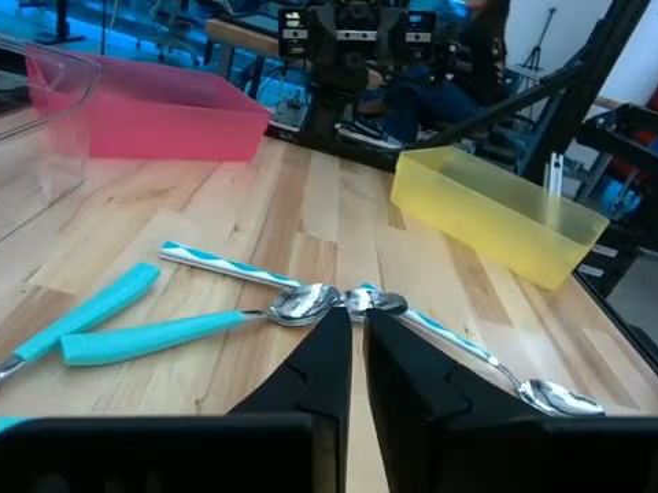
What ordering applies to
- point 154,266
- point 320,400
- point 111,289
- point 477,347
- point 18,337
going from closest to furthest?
1. point 320,400
2. point 18,337
3. point 111,289
4. point 154,266
5. point 477,347

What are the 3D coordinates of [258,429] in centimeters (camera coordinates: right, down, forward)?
(-0.6, 1.4, 3.5)

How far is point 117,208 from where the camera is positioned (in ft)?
1.28

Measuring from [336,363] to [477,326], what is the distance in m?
0.36

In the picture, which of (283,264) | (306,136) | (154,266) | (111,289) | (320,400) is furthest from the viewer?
(306,136)

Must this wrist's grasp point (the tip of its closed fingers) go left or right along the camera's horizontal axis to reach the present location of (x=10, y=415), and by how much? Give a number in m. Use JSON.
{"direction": "left", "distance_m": 0.160}

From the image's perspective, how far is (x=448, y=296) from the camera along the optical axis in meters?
0.44

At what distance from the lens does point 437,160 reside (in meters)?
0.70

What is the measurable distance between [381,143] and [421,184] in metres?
0.22

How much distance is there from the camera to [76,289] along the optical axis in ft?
0.95

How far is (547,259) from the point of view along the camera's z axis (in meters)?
0.51

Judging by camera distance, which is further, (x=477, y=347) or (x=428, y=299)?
(x=428, y=299)

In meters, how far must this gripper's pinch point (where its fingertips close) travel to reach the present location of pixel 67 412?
0.19

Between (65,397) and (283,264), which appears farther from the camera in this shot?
(283,264)

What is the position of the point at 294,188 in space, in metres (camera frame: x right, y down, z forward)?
(-0.044, -0.072, 0.554)

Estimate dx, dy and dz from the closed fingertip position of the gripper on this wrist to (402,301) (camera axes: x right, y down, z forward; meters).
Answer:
(0.052, 0.025, 0.251)

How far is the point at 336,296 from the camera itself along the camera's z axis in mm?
348

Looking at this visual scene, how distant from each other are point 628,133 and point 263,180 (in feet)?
2.01

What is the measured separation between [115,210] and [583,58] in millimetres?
665

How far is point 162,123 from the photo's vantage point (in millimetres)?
485

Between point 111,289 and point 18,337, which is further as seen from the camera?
point 111,289

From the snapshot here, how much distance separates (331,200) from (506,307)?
236 millimetres

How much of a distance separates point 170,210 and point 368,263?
198mm

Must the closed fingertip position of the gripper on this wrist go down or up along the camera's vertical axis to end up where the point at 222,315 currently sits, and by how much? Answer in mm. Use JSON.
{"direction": "down", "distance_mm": 26}

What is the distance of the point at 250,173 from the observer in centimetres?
55.0

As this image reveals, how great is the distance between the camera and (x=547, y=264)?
0.51 m

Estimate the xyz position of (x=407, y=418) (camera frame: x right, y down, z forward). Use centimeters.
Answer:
(1.2, 2.7, 7.1)
